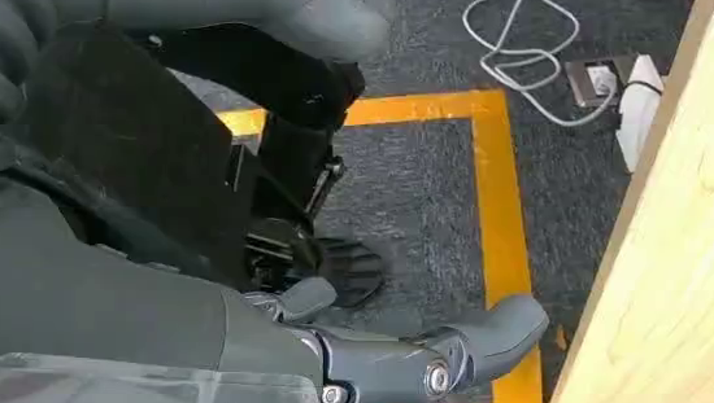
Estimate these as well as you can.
Can you tell how far the spot at pixel <617, 302> is from the camera?
355 mm.

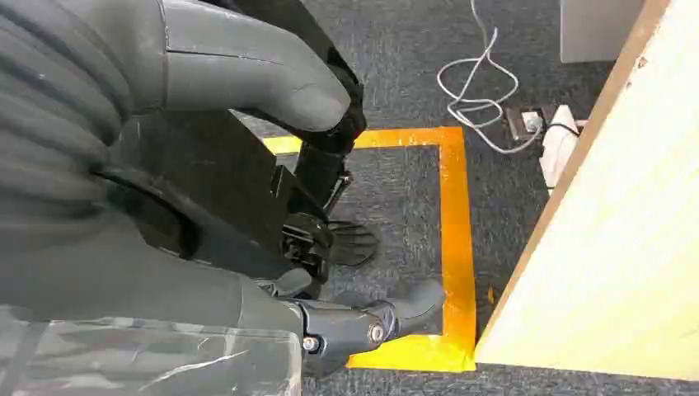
Can you tell how far the spot at pixel <429, 361> is from the camera?
664 mm.

